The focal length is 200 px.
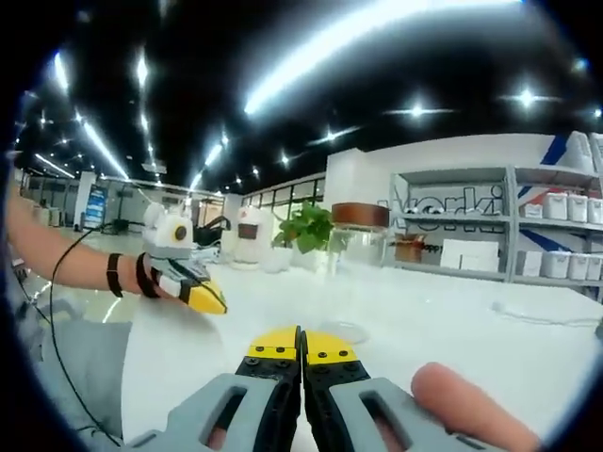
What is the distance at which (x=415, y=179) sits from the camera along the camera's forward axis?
230.8 cm

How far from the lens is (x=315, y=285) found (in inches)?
21.21

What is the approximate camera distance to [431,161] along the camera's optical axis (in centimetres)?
244.9

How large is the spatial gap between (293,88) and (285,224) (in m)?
2.319

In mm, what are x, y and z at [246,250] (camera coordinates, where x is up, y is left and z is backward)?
(-65, 222, -684)

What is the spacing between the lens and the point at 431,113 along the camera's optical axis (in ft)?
6.881

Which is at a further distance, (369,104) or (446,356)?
(369,104)

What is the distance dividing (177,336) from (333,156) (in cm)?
388.3

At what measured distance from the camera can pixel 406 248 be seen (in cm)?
208.4

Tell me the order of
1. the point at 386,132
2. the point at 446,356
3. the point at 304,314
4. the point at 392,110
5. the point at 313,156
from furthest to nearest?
the point at 313,156, the point at 386,132, the point at 392,110, the point at 304,314, the point at 446,356

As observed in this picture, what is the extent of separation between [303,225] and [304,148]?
351.4 cm

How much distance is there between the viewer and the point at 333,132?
127.36 inches

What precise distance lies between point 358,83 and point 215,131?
8.828 ft

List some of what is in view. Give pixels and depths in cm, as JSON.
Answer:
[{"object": "leafy green potted plant", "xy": [306, 228], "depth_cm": 84.0}]

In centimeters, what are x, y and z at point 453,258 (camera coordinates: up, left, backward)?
(-26.2, -145.6, -162.5)

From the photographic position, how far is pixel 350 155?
3.328 metres

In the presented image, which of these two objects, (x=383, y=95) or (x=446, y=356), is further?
(x=383, y=95)

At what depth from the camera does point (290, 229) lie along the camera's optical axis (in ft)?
2.956
